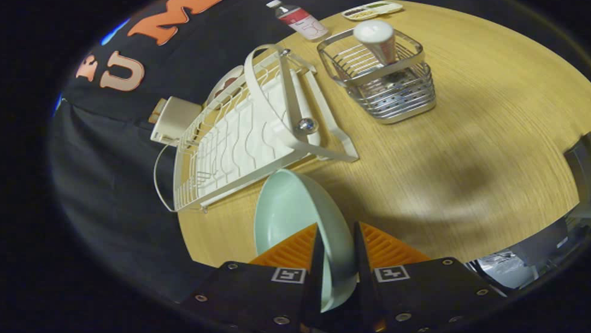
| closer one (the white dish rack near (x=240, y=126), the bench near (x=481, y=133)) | bench |
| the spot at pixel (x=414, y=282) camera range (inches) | 2.2 |
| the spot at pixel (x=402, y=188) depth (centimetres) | 17.9 |
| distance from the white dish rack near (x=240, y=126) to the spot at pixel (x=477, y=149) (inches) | 16.4 |
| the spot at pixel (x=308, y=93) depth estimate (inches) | 11.9 |
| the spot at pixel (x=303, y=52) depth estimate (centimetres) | 36.2 |
